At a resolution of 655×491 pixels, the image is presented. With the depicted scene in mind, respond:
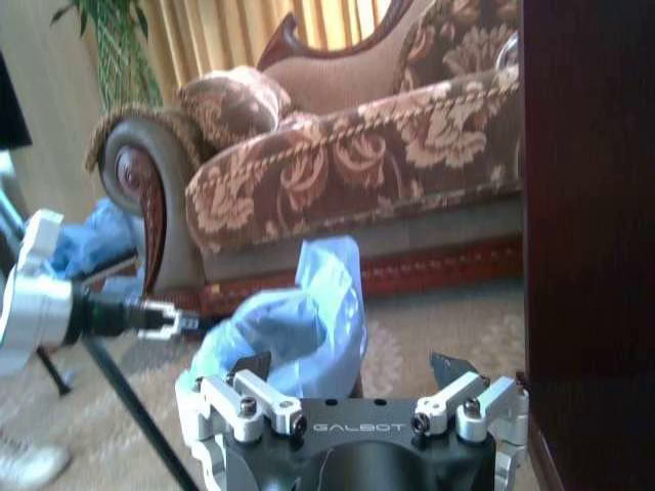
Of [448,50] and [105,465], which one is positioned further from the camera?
[448,50]

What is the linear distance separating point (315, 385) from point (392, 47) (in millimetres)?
1554

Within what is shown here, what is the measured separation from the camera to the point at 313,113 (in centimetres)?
164.8

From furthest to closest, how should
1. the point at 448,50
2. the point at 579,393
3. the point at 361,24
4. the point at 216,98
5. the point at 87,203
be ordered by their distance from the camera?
the point at 87,203, the point at 361,24, the point at 448,50, the point at 216,98, the point at 579,393

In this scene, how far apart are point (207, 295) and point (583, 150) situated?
40.31 inches

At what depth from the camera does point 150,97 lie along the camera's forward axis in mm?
1896

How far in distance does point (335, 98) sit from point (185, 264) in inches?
37.58

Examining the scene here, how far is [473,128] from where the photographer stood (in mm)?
773

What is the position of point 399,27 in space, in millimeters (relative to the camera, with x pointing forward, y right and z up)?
(1641, 341, 835)

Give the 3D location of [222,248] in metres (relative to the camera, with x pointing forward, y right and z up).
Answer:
(0.977, -0.318, 0.008)

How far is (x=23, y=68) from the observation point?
2148 mm

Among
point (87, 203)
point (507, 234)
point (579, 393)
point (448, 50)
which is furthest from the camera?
point (87, 203)

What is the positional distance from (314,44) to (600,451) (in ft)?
7.762

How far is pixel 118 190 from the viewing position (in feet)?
3.492

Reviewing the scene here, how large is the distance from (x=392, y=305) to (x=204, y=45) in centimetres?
226.4

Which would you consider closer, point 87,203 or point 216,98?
point 216,98

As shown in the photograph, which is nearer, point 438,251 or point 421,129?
point 421,129

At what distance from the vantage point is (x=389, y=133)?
2.686 feet

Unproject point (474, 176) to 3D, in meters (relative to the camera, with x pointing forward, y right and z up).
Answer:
(0.781, 0.338, 0.133)

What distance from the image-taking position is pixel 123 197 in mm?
1068

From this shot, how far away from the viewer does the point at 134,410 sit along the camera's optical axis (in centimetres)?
54.3

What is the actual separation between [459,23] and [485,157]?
0.739 m

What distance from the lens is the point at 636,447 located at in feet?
1.482
